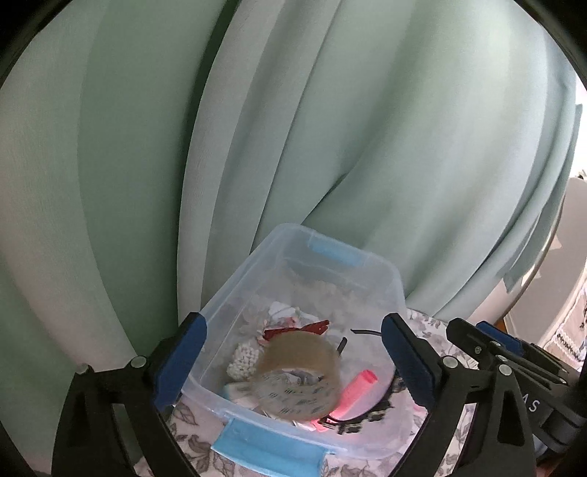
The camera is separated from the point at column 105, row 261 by 7.9 inches.
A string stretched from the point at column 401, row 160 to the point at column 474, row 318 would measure 19.2 inches.
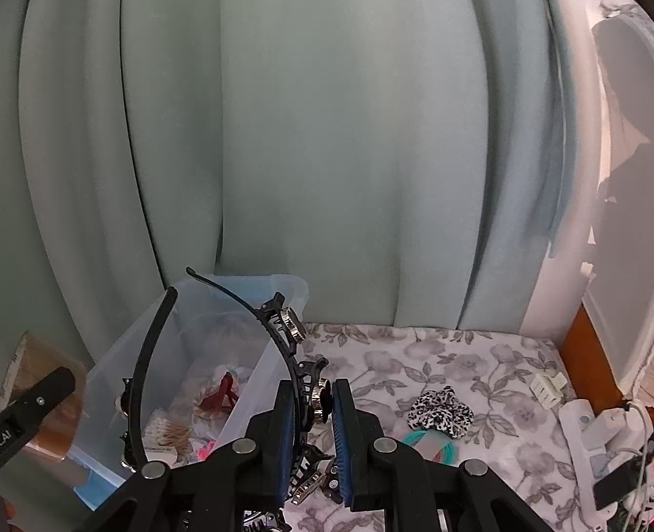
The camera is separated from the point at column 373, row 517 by 9.0 inches.
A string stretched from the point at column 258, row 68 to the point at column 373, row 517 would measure 20.0 inches.
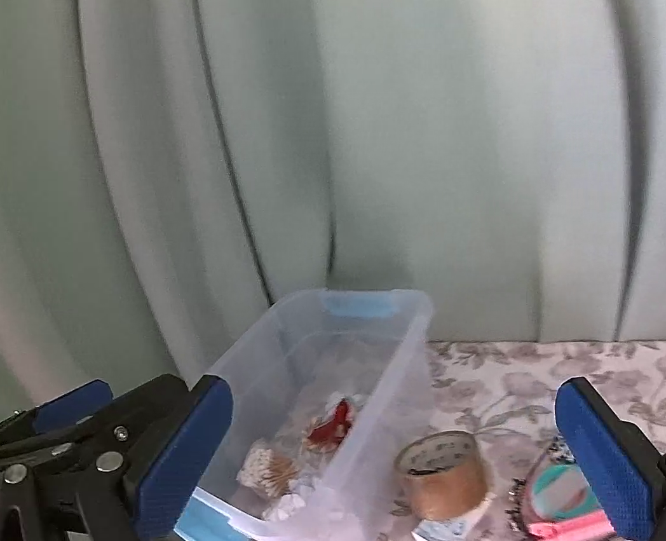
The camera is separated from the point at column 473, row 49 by 12.5 inches.
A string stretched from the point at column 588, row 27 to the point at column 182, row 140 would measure 17.3 inches.
